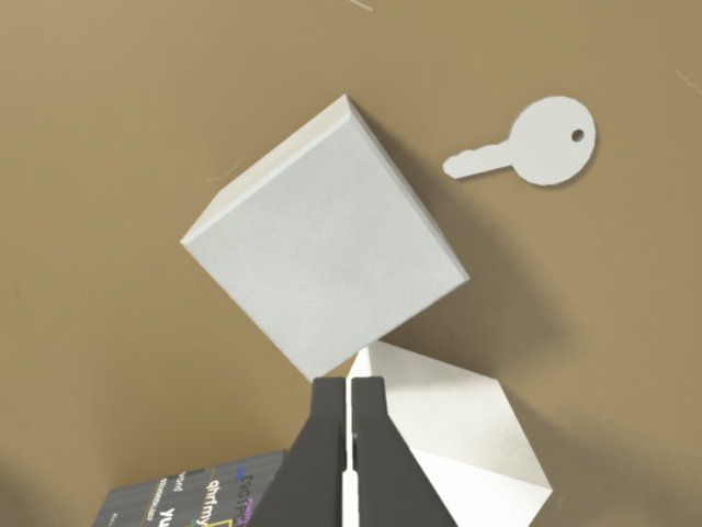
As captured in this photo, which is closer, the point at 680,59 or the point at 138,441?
the point at 680,59

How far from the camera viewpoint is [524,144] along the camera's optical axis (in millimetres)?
164

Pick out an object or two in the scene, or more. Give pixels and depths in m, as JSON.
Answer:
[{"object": "cube", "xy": [325, 243], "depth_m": 0.124}, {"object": "block", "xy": [454, 438], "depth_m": 0.155}, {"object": "key", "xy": [535, 144], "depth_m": 0.164}]

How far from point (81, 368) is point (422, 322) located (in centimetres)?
12.6

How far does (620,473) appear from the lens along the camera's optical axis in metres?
0.221

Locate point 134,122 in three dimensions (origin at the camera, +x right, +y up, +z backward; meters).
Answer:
(-0.066, 0.043, -0.160)

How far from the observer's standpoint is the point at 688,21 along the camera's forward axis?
6.10 inches

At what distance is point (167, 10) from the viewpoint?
14.9 cm

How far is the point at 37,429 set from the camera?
202 millimetres

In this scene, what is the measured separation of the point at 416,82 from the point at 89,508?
211 millimetres

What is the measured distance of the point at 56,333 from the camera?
18.6 cm

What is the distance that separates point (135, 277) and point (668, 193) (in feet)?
0.597

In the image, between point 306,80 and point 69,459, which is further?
point 69,459

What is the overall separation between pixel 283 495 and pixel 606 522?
0.714ft

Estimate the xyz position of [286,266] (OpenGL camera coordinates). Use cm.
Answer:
(-1.5, -0.1, -12.6)

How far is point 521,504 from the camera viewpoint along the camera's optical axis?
152mm

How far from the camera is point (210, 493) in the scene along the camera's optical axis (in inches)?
7.73

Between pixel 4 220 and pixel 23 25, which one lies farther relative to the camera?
pixel 4 220
